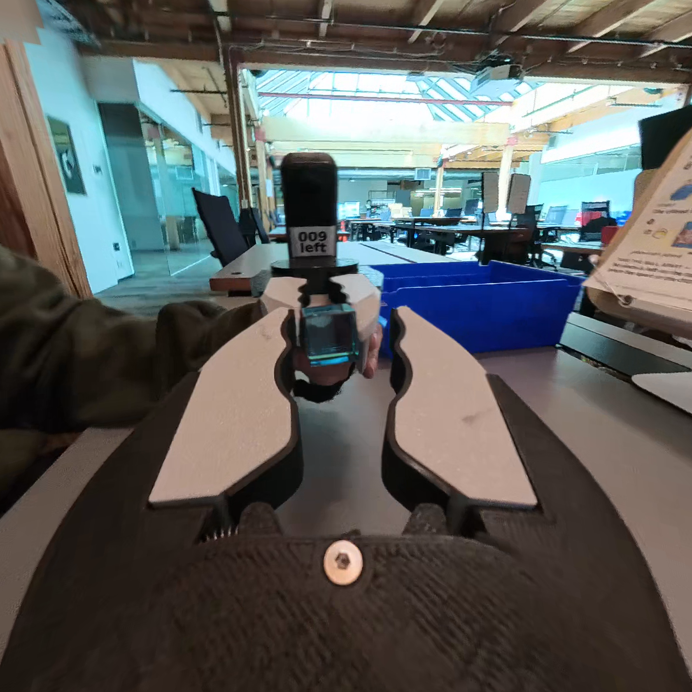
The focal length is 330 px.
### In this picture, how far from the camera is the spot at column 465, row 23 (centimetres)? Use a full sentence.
From where the picture was taken, the spot at column 465, row 23 is about 430.9 cm away.

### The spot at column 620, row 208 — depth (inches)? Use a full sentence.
The spot at column 620, row 208 lies at roughly 187.3 in from the camera.

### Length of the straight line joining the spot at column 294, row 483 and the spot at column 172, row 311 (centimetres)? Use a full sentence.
Measured point to point, the spot at column 294, row 483 and the spot at column 172, row 311 are 31.0 cm apart.

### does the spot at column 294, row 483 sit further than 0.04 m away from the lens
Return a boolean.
true

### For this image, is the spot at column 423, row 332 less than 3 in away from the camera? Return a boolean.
false

